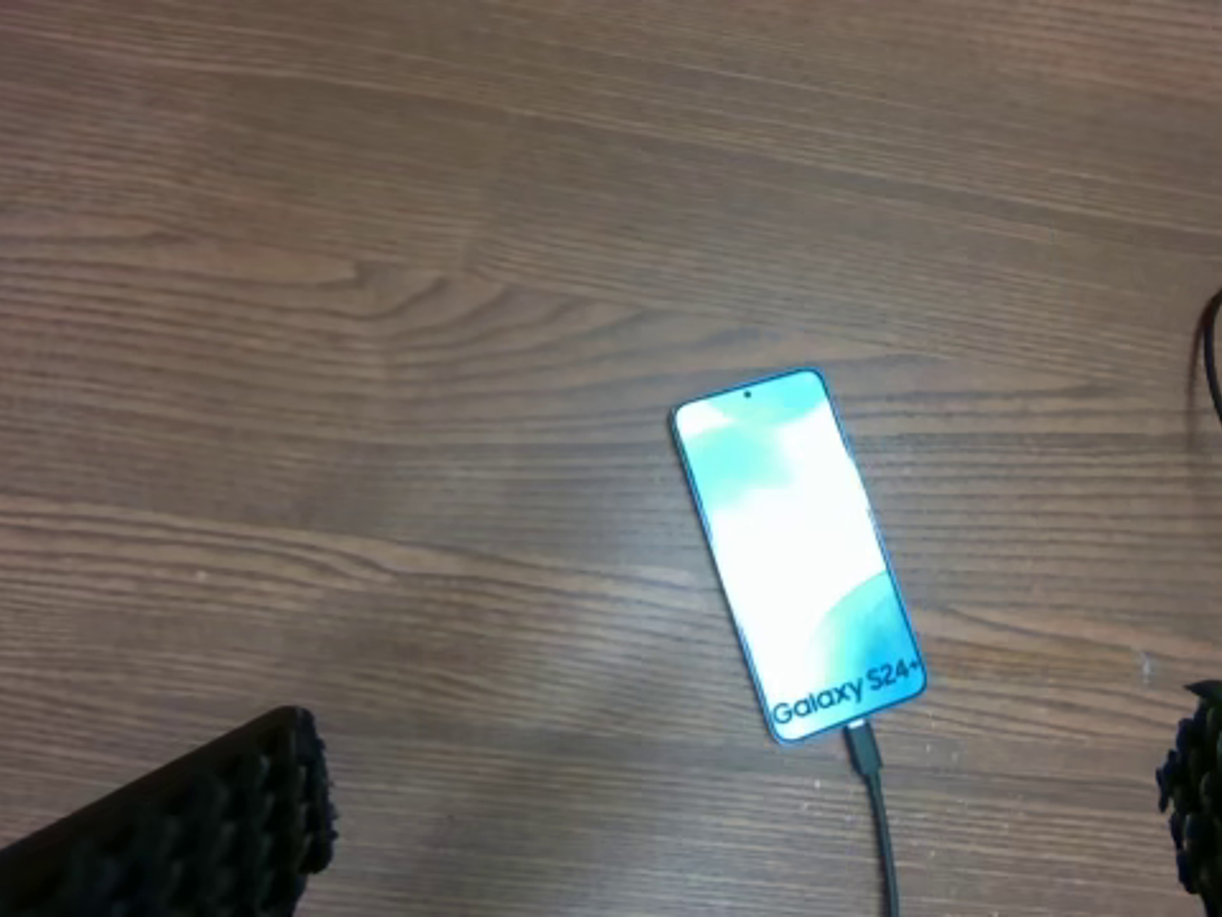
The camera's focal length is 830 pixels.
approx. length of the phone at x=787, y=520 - 0.156 metres
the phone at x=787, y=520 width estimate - 0.075 metres
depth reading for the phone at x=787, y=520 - 0.374 metres
